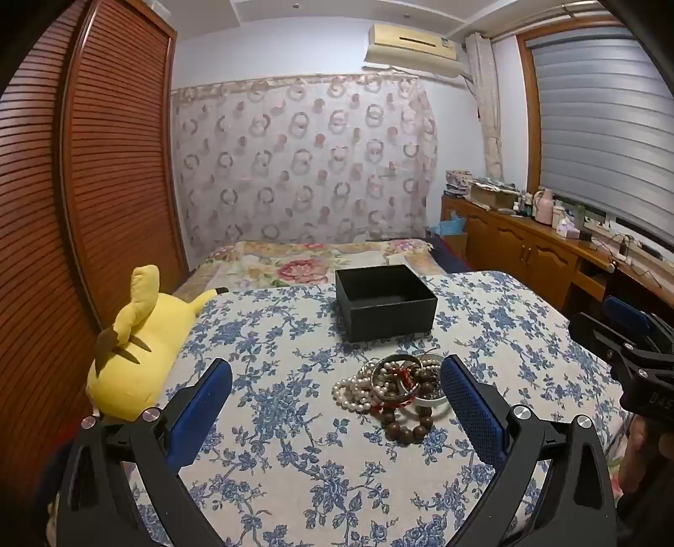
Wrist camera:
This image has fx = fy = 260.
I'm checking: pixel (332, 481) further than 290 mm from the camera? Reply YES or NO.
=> NO
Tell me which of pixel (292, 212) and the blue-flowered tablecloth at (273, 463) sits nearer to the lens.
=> It's the blue-flowered tablecloth at (273, 463).
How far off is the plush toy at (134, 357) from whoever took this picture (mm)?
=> The camera is 425 mm from the plush toy at (134, 357).
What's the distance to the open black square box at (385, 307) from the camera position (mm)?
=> The open black square box at (385, 307) sits about 339 mm away.
